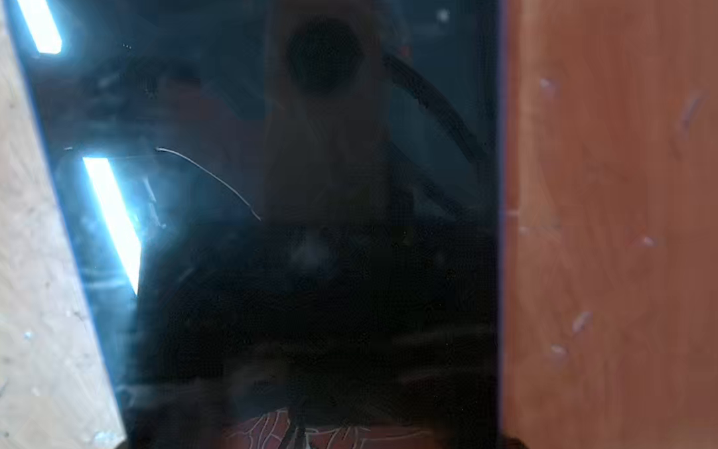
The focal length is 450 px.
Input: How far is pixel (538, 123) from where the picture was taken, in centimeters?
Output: 7.7cm
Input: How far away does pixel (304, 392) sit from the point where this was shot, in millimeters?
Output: 83mm
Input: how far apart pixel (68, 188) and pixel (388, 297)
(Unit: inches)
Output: 2.3in
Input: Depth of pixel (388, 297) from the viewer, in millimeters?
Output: 79mm
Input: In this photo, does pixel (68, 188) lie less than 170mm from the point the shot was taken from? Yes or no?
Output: Yes
